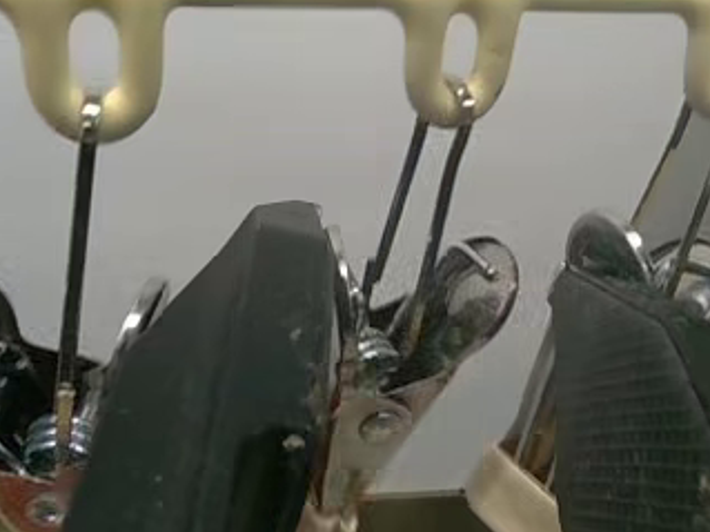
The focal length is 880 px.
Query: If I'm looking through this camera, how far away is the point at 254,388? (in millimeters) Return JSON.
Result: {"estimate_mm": 67}
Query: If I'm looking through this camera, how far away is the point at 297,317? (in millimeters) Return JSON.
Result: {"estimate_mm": 75}
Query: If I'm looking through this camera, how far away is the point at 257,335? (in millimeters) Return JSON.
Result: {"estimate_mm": 71}
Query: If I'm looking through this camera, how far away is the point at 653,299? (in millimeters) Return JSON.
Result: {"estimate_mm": 87}
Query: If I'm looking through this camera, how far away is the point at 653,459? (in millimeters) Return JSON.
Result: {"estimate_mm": 74}
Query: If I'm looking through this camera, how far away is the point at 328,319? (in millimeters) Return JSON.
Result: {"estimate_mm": 77}
